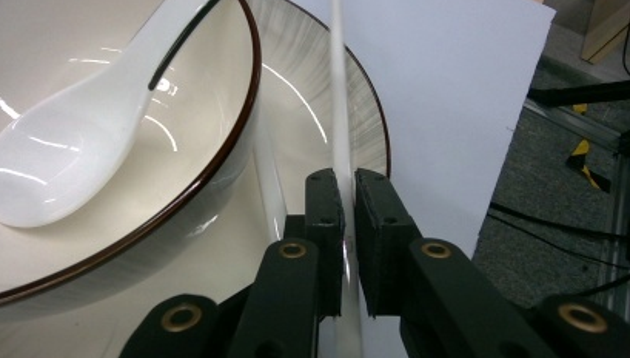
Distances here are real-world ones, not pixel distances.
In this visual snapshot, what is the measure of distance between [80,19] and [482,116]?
0.182 meters

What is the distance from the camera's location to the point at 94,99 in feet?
0.358

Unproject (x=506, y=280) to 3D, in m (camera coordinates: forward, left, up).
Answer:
(0.798, -0.459, -0.242)

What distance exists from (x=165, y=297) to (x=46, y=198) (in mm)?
50

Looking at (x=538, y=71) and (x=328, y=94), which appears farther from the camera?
(x=538, y=71)

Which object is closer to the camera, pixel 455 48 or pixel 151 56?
pixel 151 56

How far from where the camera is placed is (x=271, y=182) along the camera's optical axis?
0.137 meters

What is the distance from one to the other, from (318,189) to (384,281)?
0.099 ft

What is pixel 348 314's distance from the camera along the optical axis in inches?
3.39

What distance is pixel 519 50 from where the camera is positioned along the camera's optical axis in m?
0.202

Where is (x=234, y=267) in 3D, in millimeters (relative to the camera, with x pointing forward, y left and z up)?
(125, 30, -33)

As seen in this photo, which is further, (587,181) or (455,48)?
(587,181)

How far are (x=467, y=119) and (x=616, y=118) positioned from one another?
1283 millimetres

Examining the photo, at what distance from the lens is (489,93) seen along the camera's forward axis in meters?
0.183

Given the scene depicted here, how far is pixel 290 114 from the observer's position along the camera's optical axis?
6.01 inches

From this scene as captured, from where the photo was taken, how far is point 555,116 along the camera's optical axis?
3.455 ft

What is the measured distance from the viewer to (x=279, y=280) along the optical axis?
0.061 meters
